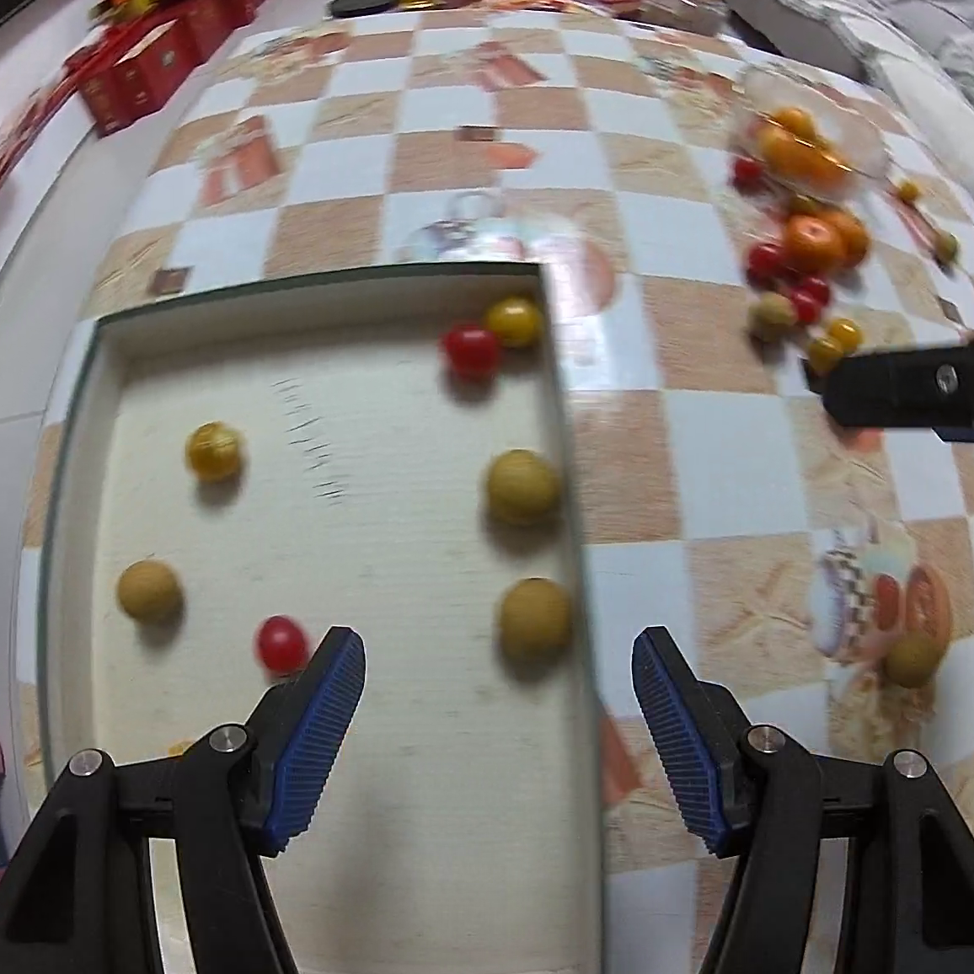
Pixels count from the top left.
<question>I'm wondering how far the red tomato located at (472, 350) is from the tan round fruit located at (148, 586). Give it in mm. Roughly is fine.</question>
<answer>around 153mm</answer>
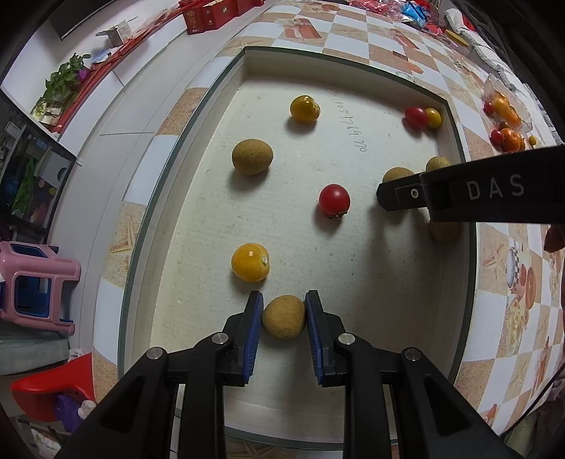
<question>I'm wondering how far the round tan-yellow fruit located at (251, 155) is from the red tomato located at (334, 201). Give it in mm. Roughly is fine.</question>
<answer>around 58mm</answer>
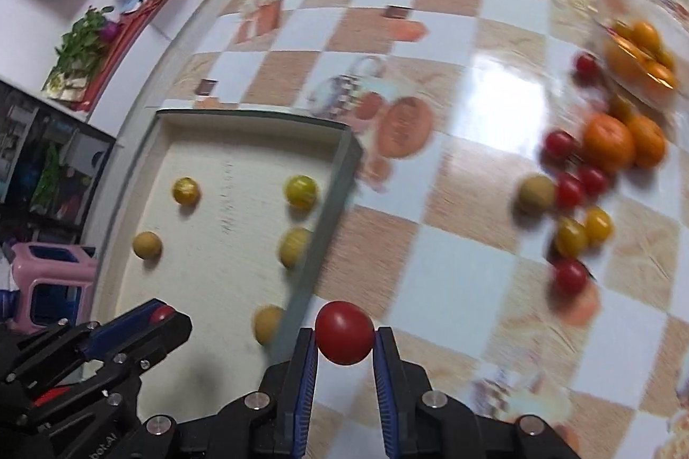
<question>I'm wondering how far the small yellow tomato located at (596, 221) is from the red cherry tomato located at (343, 326). Give it in mm. Roughly is fine.</question>
<answer>around 159mm</answer>
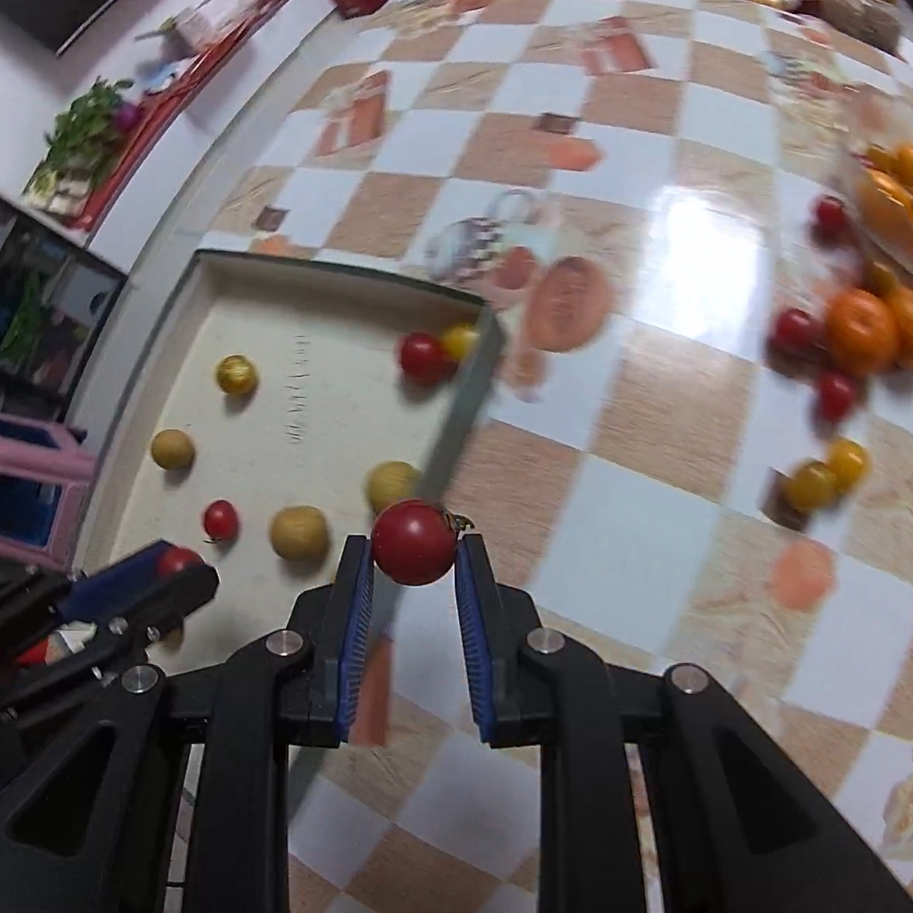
<question>I'm wondering how far the red cherry tomato located at (412, 533) is from the yellow-green fruit located at (390, 484). Give it in mm. Roughly is fine.</question>
<answer>around 83mm</answer>
